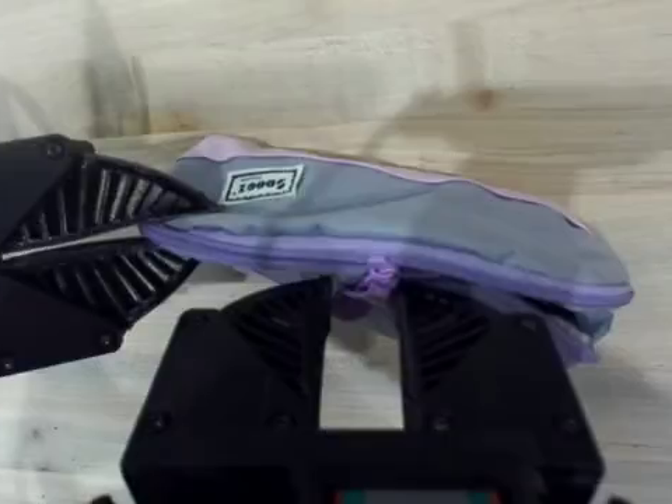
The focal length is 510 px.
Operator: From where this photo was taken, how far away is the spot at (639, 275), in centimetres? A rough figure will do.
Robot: 26 centimetres
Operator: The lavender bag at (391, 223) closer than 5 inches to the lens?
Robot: no
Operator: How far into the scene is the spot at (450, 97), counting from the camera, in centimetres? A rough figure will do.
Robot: 27 centimetres
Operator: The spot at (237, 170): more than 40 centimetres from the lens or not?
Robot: no
